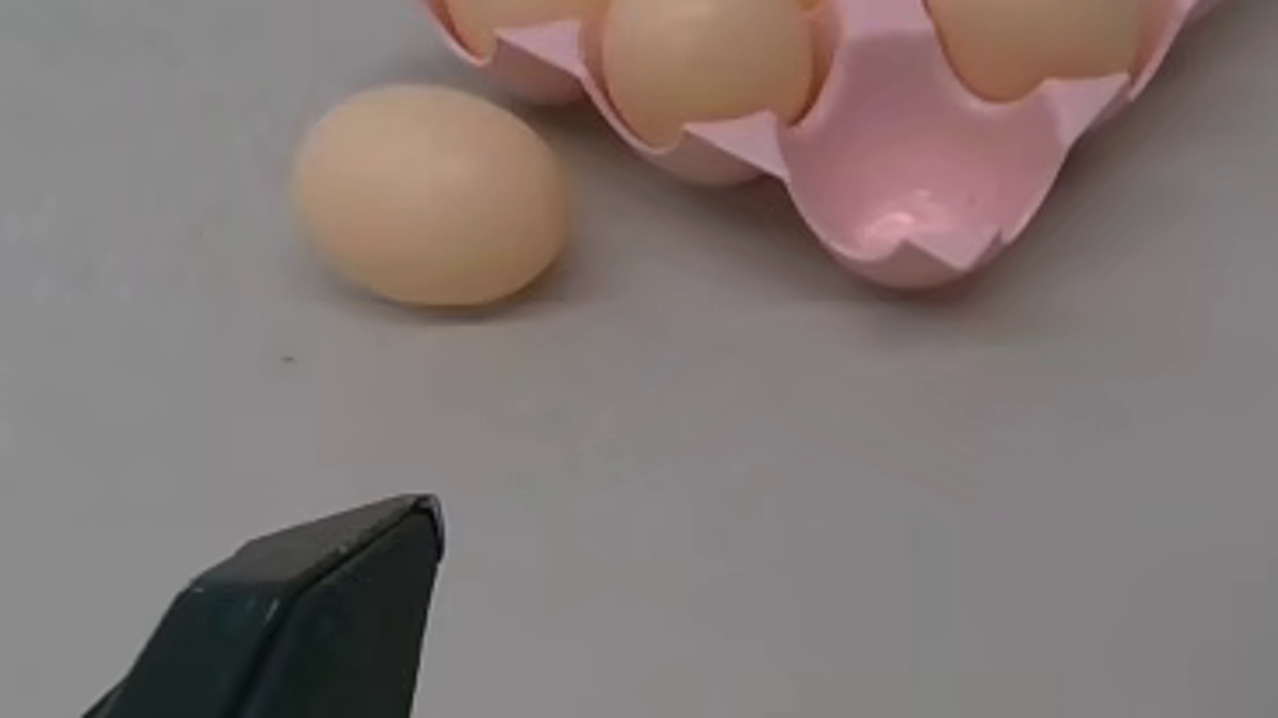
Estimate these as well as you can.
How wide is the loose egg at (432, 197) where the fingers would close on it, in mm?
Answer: 46 mm.
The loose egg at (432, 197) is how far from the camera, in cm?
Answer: 22.6 cm.
